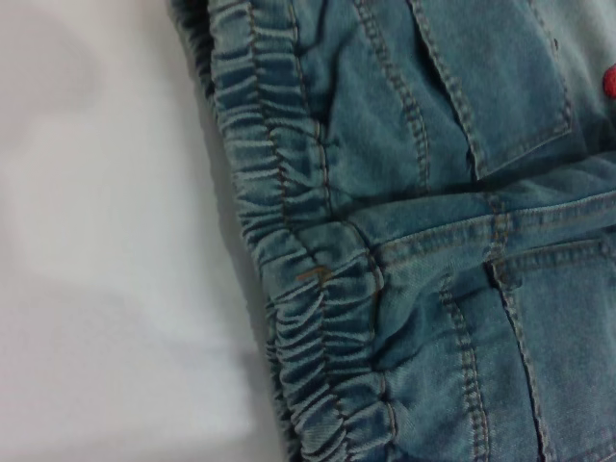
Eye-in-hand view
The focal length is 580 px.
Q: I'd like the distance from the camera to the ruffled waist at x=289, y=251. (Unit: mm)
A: The camera is 229 mm from the ruffled waist at x=289, y=251.
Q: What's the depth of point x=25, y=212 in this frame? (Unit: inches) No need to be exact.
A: Its depth is about 8 in.
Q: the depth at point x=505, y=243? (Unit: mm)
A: Approximately 287 mm.
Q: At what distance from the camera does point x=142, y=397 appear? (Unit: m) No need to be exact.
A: Roughly 0.21 m from the viewpoint.
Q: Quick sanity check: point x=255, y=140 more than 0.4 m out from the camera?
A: No.
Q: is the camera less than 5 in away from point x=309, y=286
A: No.
